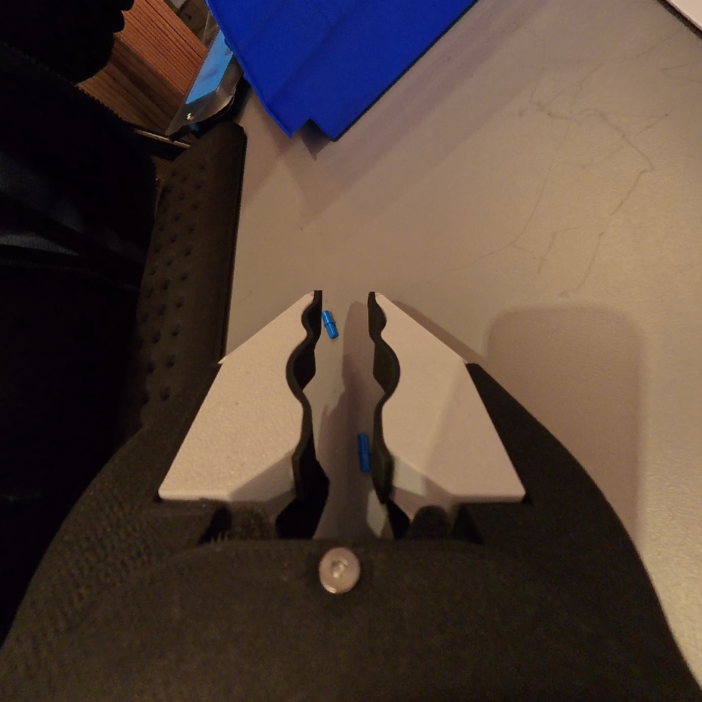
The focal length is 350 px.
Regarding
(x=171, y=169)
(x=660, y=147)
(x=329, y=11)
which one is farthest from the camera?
(x=171, y=169)

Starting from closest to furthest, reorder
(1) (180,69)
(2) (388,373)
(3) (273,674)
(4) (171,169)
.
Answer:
1. (3) (273,674)
2. (2) (388,373)
3. (4) (171,169)
4. (1) (180,69)

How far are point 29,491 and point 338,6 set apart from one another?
32.1cm

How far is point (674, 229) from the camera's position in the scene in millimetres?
119

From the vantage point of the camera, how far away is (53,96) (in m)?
0.238

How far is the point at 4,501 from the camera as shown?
0.659ft

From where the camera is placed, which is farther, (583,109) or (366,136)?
(366,136)

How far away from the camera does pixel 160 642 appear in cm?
4.5

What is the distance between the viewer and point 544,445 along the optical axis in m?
0.075

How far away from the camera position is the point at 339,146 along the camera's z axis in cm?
22.5

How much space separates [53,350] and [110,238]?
121 mm

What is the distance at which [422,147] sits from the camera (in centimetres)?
18.7

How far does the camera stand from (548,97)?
0.154 meters

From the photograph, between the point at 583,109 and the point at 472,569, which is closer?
the point at 472,569

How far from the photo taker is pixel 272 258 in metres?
0.234

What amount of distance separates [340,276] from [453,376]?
0.120m

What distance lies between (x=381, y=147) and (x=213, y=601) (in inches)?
8.84

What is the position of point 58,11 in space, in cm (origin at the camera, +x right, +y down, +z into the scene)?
(-23.8, -27.7, 26.1)

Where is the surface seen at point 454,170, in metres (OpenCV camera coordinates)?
(0.052, -0.092, 0.172)

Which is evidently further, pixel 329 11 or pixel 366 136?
pixel 366 136

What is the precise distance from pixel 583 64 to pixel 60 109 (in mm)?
337

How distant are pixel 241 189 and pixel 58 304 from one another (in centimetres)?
15.6

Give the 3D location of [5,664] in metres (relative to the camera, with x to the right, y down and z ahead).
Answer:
(-0.044, 0.039, 0.046)
